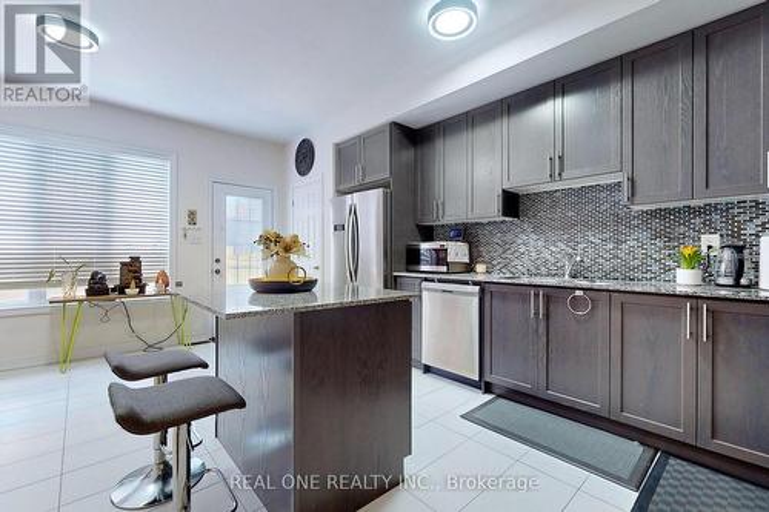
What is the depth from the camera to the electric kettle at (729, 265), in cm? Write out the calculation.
Opposite edges: (732, 244), (729, 286)
True span across the view ≈ 25.3 cm
Span in pixels = √((732 − 729)² + (286 − 244)²) = 42 px
Focal length ≈ 350 px
Depth = focal length × true span ÷ span in pixels = 350 × 25.3 ÷ 42 = 210.8 cm
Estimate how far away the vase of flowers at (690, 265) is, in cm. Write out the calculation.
Opposite edges: (689, 244), (689, 285)
True span across the view ≈ 25.5 cm
Span in pixels = 285 − 244 = 41 px
Depth = focal length × true span ÷ span in pixels = 350 × 25.5 ÷ 41 = 217.7 cm
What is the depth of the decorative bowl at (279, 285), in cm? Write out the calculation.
Opposite edges: (249, 286), (316, 285)
True span across the view ≈ 32.7 cm
Span in pixels = √((316 − 249)² + (286 − 285)²) = 67 px
Depth = focal length × true span ÷ span in pixels = 350 × 32.7 ÷ 67 = 170.8 cm
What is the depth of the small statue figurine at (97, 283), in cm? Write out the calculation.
Opposite edges: (97, 270), (97, 296)
True span across the view ≈ 26.3 cm
Span in pixels = 296 − 270 = 26 px
Depth = focal length × true span ÷ span in pixels = 350 × 26.3 ÷ 26 = 354.0 cm
